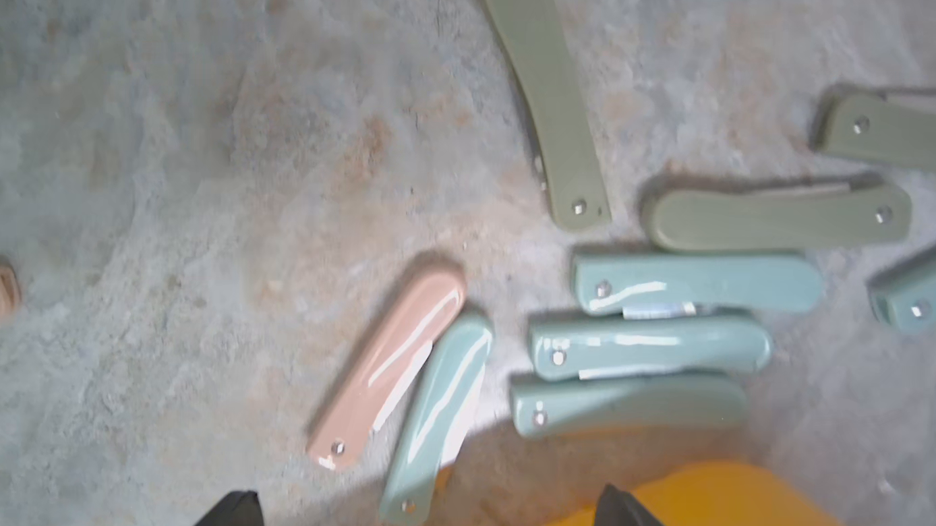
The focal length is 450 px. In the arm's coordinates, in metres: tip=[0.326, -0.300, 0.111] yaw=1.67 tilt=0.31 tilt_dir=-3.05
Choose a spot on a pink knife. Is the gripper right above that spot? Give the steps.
Pink knife: at (389, 365)
Going straight down, the gripper lands at: (431, 347)
Offset right in the image ≈ -0.017 m
Offset up in the image ≈ -0.007 m
Image right, in the arm's axes = (cos(yaw), sin(yaw)) = (cos(1.67), sin(1.67)) = (-0.099, 0.995)
Image up, in the arm's axes = (-sin(yaw), cos(yaw)) = (-0.995, -0.099)
Move = offset right × image right + offset up × image up = -0.017 × (-0.099, 0.995) + (-0.007) × (-0.995, -0.099) = (0.009, -0.016) m
Target = tip + move = (0.326, -0.300) + (0.009, -0.016) = (0.335, -0.316) m
Length of the move = √(0.009² + (-0.016)²) = 0.018 m
Lined up (within 0.02 m)? 0.018 < 0.02, so yes
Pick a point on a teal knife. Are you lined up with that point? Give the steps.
Teal knife: at (434, 415)
Going straight down, the gripper lands at: (431, 347)
Offset right in the image ≈ 0.001 m
Offset up in the image ≈ -0.028 m
Image right, in the arm's axes = (cos(yaw), sin(yaw)) = (cos(1.67), sin(1.67)) = (-0.099, 0.995)
Image up, in the arm's axes = (-sin(yaw), cos(yaw)) = (-0.995, -0.099)
Move = offset right × image right + offset up × image up = 0.001 × (-0.099, 0.995) + (-0.028) × (-0.995, -0.099) = (0.028, 0.004) m
Target = tip + move = (0.326, -0.300) + (0.028, 0.004) = (0.354, -0.296) m
Length of the move = √(0.028² + 0.004²) = 0.028 m
Lined up (within 0.02 m)? 0.028 ≥ 0.02, so no
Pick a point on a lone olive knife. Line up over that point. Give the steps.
Lone olive knife: at (543, 85)
Going straight down, the gripper lands at: (431, 347)
Offset right in the image ≈ 0.041 m
Offset up in the image ≈ 0.093 m
Image right, in the arm's axes = (cos(yaw), sin(yaw)) = (cos(1.67), sin(1.67)) = (-0.099, 0.995)
Image up, in the arm's axes = (-sin(yaw), cos(yaw)) = (-0.995, -0.099)
Move = offset right × image right + offset up × image up = 0.041 × (-0.099, 0.995) + 0.093 × (-0.995, -0.099) = (-0.097, 0.032) m
Target = tip + move = (0.326, -0.300) + (-0.097, 0.032) = (0.229, -0.268) m
Length of the move = √((-0.097)² + 0.032²) = 0.102 m
Lined up before the move (within 0.02 m)? 0.102 ≥ 0.02, so no
